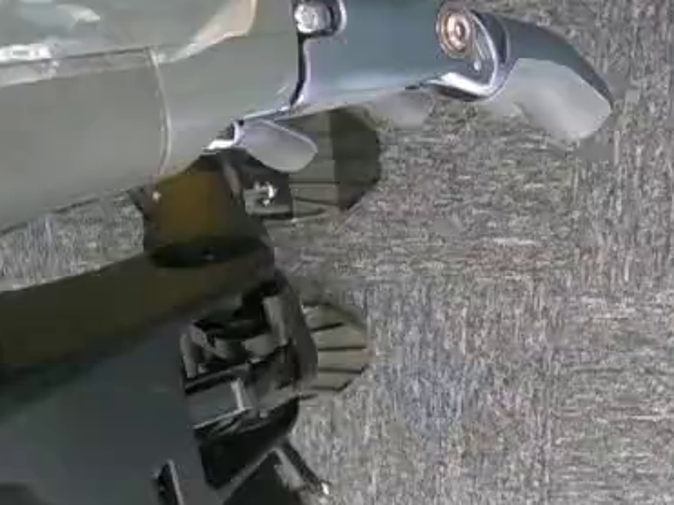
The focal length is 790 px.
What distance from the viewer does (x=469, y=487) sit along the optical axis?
0.666 meters

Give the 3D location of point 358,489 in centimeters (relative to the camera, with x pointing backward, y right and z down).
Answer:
(-67.8, 2.0, 20.7)

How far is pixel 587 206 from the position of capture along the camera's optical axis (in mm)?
579

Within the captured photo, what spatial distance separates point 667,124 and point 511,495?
335 mm

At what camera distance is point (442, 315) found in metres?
0.619

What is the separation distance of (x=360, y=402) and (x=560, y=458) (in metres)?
0.178

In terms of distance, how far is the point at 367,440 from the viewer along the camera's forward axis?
2.169ft

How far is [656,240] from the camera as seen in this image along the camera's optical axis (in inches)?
22.89

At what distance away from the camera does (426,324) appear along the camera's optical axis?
62.2 cm

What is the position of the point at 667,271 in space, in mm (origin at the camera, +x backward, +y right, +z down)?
(-589, 256, 14)

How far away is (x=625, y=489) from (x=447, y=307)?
0.233 meters

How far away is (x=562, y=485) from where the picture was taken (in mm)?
657

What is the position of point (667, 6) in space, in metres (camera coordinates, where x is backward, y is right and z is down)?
(-0.531, 0.226, -0.168)

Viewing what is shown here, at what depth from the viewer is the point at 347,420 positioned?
659 mm

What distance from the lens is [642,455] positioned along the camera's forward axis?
0.641m
